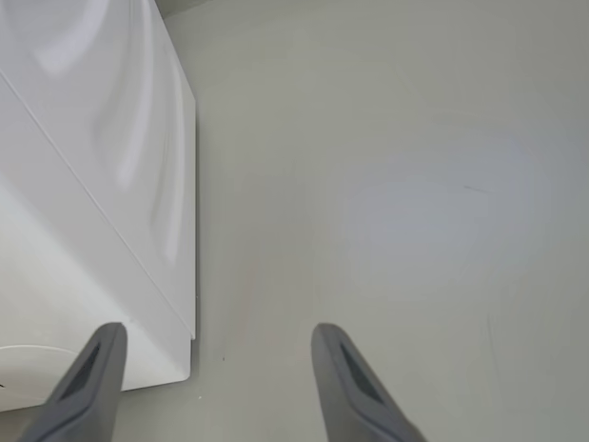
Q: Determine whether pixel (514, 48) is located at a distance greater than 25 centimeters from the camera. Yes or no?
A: Yes.
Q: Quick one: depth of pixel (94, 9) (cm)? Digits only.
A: 32.7
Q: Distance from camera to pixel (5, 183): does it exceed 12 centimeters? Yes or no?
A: Yes.
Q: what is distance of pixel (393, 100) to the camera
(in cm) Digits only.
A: 53.1
